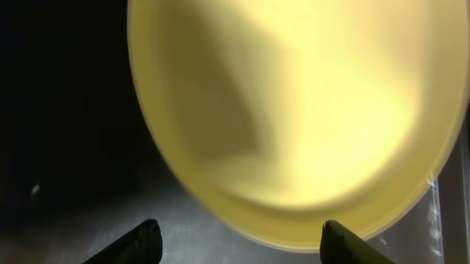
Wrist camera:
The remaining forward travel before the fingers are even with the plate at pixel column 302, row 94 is 6.2 centimetres.
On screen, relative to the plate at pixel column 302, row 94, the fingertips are lower.
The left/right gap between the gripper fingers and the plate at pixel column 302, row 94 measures 3.4 centimetres right.
